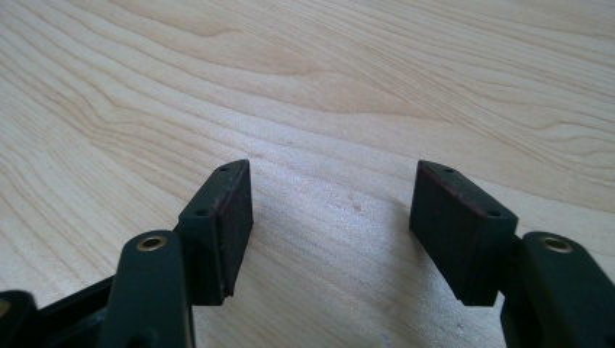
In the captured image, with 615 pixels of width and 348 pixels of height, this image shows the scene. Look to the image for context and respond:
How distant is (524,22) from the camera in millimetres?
161

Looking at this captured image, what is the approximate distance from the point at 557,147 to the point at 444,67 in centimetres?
5.7

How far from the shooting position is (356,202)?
11.1 cm

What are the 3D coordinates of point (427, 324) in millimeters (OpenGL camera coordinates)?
(36, -44, -92)

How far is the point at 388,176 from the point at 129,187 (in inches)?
3.75

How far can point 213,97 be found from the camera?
5.32 inches

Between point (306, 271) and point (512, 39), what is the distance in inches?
6.00

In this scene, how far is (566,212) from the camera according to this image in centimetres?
10.9

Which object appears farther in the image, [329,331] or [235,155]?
[235,155]

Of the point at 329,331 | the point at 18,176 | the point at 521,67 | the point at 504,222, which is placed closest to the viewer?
the point at 504,222

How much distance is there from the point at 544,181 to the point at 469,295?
7.3 centimetres

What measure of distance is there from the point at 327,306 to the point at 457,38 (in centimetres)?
14.2

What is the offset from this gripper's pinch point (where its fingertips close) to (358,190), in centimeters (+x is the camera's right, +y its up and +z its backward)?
(1.1, -0.2, -0.3)

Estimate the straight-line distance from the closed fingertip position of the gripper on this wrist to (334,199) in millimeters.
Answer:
6

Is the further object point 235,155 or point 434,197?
point 235,155

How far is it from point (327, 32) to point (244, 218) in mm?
114

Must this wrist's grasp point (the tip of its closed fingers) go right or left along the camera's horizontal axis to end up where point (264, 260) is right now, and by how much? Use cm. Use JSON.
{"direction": "left", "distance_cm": 2.2}

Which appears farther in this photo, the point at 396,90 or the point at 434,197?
the point at 396,90

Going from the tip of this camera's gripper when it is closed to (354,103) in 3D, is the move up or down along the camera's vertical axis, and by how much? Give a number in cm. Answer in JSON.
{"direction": "up", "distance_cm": 3.4}

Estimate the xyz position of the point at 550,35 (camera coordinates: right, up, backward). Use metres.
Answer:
(0.124, 0.070, -0.156)

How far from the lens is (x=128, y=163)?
0.119 m

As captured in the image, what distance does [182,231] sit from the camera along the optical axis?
6.5cm

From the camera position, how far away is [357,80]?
0.140 metres

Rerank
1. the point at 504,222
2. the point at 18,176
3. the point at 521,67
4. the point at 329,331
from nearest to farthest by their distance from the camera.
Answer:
the point at 504,222, the point at 329,331, the point at 18,176, the point at 521,67

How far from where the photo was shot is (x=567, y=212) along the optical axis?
0.109m

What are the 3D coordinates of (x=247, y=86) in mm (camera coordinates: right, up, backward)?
(-25, 39, -138)

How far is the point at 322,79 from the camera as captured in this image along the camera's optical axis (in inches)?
5.54
